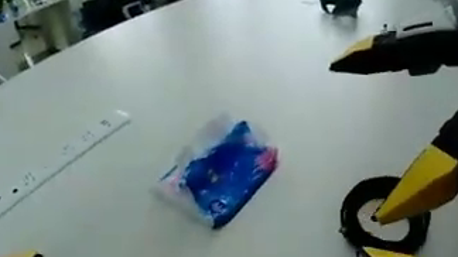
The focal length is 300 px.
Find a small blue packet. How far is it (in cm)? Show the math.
Position in the image: (219, 171)
Edge pixels: (191, 146), (250, 197)
Size in the image = √((250 − 191)² + (197 − 146)²) = 78 px
Physical size ≈ 8.9 cm
Distance from the camera = focal length × physical size / size in the image = 300 × 8.9 / 78 = 34.2 cm
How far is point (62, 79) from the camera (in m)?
0.73
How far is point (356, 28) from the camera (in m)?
0.73
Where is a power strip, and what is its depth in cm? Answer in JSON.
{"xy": [112, 122], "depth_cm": 51.9}
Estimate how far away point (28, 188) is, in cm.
40.6
